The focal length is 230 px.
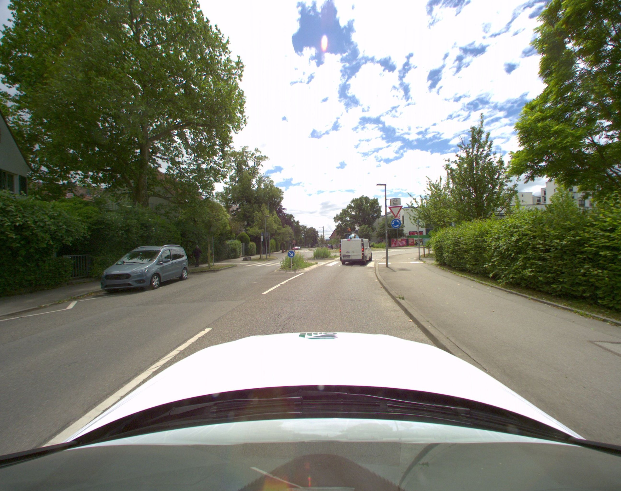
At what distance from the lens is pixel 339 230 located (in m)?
76.3

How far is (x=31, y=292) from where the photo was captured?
27.4 feet

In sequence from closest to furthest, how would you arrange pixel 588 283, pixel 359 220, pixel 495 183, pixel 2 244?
pixel 588 283
pixel 2 244
pixel 495 183
pixel 359 220

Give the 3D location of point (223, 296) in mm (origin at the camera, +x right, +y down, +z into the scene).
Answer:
(-2820, 1584, 7151)

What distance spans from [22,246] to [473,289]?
1407 cm

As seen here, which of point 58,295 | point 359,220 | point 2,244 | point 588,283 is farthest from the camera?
point 359,220

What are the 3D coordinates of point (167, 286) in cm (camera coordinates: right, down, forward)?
(-628, 177, 987)

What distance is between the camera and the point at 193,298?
7051 millimetres

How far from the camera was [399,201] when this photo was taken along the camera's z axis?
13973mm

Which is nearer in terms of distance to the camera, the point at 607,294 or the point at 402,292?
the point at 607,294

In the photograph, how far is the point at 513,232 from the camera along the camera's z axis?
6672mm

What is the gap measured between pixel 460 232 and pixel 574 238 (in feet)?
17.0

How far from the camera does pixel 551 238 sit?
5.36 meters

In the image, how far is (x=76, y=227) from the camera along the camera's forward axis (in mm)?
9121

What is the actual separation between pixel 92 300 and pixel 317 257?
17.9 metres

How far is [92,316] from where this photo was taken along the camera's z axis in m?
5.52

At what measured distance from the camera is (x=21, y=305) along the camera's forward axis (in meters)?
7.04

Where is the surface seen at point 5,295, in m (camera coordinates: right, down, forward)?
(-10.20, 1.65, 7.65)

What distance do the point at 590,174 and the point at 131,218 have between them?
18.5 meters

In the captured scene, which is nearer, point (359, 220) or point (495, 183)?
point (495, 183)

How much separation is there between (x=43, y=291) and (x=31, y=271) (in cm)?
92

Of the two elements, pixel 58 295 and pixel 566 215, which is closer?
pixel 566 215

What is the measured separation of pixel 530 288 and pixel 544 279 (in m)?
0.87
